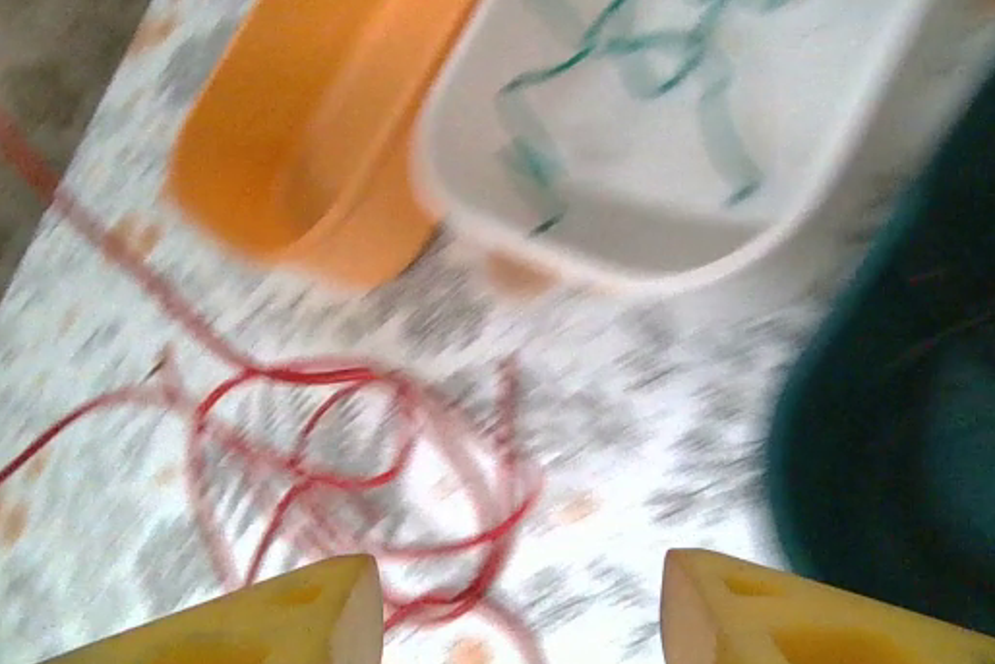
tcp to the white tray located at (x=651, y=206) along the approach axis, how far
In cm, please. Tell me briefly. About 21.7 cm, forward only.
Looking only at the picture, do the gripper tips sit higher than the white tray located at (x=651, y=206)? No.
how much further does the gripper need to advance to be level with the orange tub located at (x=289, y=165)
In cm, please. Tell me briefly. 36.6 cm forward.
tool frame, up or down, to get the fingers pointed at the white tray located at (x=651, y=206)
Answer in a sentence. You'd move down.
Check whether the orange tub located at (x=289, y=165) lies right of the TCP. no
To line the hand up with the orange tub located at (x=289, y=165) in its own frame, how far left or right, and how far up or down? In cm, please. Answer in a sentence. Move 12.9 cm left and 4.3 cm down.
